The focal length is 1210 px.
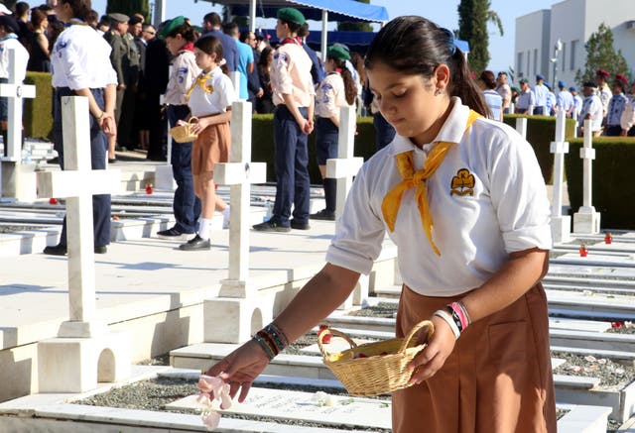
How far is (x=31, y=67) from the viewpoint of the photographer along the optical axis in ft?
61.2

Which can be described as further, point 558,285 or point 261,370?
point 558,285

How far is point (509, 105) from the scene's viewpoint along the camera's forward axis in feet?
104

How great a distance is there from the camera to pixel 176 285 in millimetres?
7348

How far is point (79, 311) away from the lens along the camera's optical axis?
5.68 metres

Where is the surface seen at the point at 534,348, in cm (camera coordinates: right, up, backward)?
(53, -32, -298)

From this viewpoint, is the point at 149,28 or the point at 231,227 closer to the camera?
the point at 231,227

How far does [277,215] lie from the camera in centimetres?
1088

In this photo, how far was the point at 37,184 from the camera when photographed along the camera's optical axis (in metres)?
5.50

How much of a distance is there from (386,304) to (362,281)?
27cm

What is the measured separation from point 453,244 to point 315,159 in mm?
15842

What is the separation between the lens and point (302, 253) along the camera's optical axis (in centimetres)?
935

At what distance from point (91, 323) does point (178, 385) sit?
0.57 m

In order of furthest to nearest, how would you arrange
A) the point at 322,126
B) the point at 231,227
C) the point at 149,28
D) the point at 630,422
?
1. the point at 149,28
2. the point at 322,126
3. the point at 231,227
4. the point at 630,422

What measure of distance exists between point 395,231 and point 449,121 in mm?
317

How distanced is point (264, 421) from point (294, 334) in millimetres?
2333

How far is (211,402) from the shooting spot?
2846mm

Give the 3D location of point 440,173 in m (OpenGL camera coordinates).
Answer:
(0.30, 0.10, -2.96)

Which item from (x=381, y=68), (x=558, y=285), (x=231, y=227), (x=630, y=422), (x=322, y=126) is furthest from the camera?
(x=322, y=126)

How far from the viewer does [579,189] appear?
15.9 metres

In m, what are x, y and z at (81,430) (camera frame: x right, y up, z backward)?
(-1.00, -0.91, -5.12)

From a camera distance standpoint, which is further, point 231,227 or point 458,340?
point 231,227

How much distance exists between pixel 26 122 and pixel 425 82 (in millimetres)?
16895
